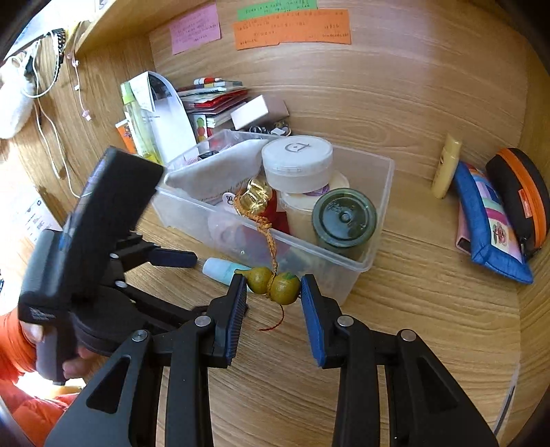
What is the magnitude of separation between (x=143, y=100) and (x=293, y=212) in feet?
1.080

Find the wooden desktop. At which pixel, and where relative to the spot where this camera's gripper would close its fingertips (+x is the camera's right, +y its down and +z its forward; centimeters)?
(430,309), offset (15.5, 4.3, 2.5)

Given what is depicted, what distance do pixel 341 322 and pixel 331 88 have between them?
0.343 metres

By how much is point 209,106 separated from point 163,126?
4.78 inches

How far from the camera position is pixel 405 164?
0.302m

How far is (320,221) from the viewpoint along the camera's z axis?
0.128m

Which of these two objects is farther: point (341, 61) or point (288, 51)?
point (288, 51)

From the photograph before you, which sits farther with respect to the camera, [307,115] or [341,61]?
[307,115]

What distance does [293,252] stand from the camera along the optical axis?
149mm

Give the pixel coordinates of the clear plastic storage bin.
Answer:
[364,265]

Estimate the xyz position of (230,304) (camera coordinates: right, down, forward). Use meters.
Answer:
(-0.018, 0.033, 0.088)

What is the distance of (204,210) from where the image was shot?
7.04 inches

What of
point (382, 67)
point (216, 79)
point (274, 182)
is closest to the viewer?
point (274, 182)

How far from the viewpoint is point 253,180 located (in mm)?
211

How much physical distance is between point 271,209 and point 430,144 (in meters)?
0.290

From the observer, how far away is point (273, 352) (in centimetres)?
15.4

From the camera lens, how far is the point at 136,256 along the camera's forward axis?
0.518 ft

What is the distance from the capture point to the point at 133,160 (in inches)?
2.99

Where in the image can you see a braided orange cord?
(266, 234)

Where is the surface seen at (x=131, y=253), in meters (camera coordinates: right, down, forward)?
(-0.118, 0.021, 0.151)
